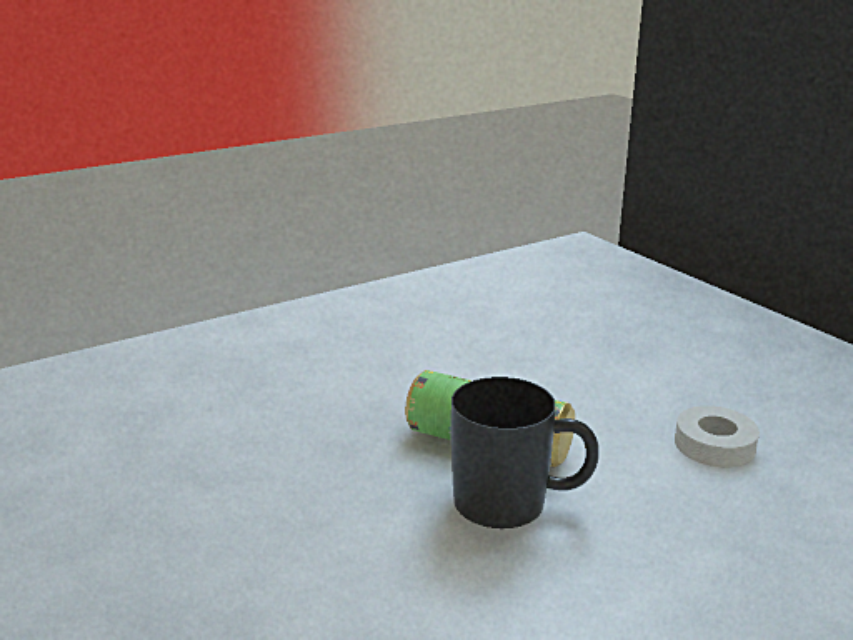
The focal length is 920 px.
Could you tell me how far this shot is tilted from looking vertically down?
~65 deg
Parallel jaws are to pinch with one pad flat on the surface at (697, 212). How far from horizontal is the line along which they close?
~0 deg
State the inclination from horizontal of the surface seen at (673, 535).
~0 deg
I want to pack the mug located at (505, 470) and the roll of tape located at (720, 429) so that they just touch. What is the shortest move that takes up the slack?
~116 mm
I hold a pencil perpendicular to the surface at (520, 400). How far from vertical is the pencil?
~89 deg
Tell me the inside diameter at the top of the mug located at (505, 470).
~73 mm
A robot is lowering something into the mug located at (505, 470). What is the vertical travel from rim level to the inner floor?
~80 mm
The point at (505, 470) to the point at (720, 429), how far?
~239 mm
